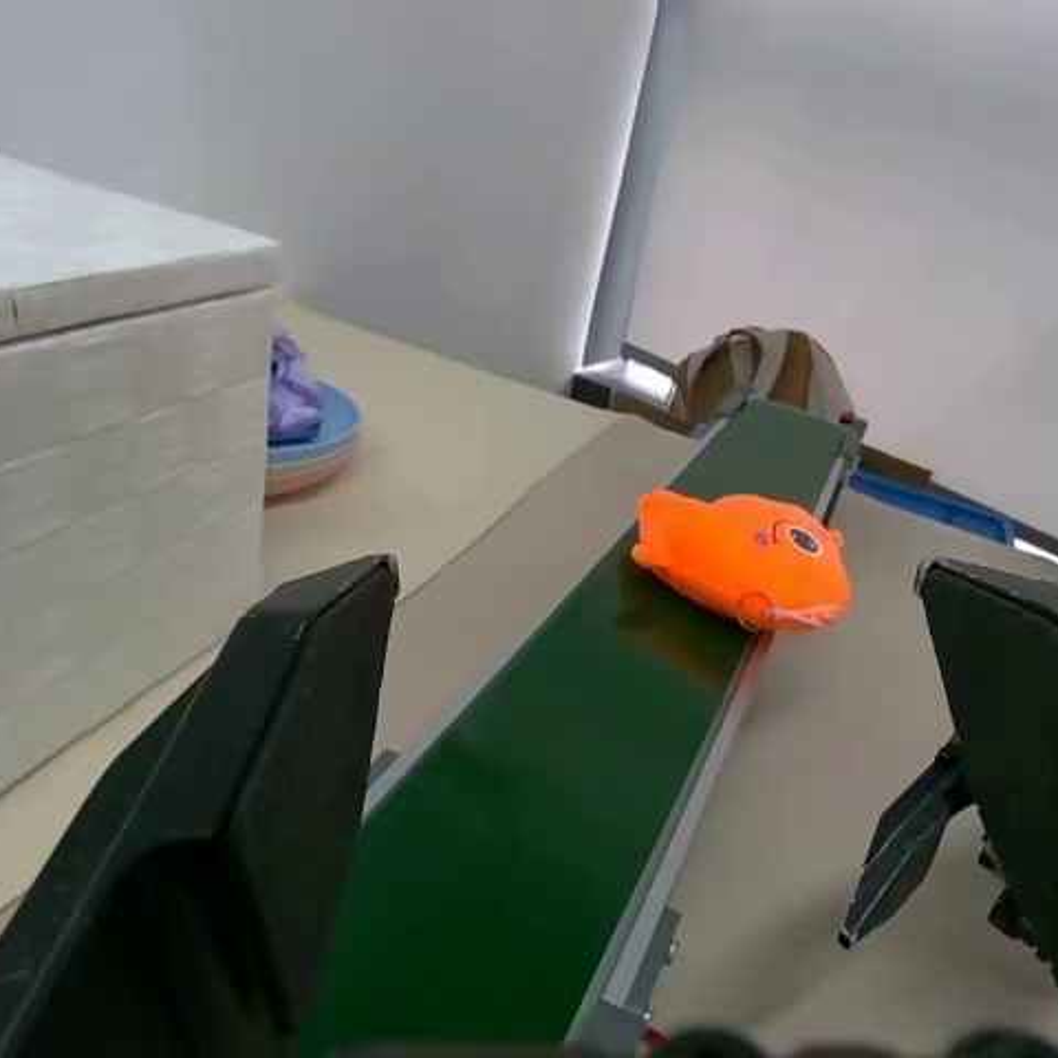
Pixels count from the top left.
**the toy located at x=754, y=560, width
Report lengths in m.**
Around 0.055 metres, I'd say.

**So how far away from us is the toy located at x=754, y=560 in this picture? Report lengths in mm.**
It's about 361 millimetres away.

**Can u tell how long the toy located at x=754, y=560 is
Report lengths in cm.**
9.1 centimetres end to end.

